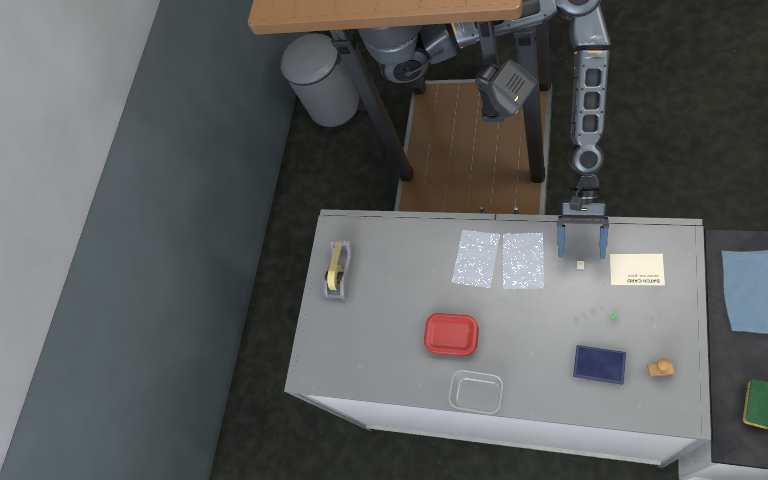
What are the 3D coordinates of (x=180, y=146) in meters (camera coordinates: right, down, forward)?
(-0.693, -0.318, 2.216)

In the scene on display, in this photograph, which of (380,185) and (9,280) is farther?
(380,185)

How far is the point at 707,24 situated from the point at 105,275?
8.172 ft

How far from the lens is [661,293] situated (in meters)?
1.534

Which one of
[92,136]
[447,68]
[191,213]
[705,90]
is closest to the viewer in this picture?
[92,136]

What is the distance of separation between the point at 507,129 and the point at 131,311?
1533 mm

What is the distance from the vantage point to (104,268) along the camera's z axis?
1.883m

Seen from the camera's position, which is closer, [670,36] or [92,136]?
[92,136]

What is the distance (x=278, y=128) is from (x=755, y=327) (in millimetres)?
2073

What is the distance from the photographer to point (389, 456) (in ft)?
7.653

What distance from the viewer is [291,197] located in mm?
2874

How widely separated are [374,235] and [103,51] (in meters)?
0.934

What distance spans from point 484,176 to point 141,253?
127.5 cm

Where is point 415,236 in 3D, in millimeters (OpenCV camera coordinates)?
(85, -9, 1754)

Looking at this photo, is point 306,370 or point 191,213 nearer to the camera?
point 306,370

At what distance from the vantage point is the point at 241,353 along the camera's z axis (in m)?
2.640

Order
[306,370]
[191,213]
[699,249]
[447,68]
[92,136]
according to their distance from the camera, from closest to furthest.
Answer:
[699,249] → [306,370] → [92,136] → [191,213] → [447,68]

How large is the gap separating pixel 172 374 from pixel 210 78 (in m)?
1.064

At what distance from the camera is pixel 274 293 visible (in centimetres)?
270.8

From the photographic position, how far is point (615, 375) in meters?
1.476

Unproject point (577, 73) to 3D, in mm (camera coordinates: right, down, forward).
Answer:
(440, -379, 1481)

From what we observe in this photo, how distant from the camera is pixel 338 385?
1.647 m

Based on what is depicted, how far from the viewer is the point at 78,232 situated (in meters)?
1.784
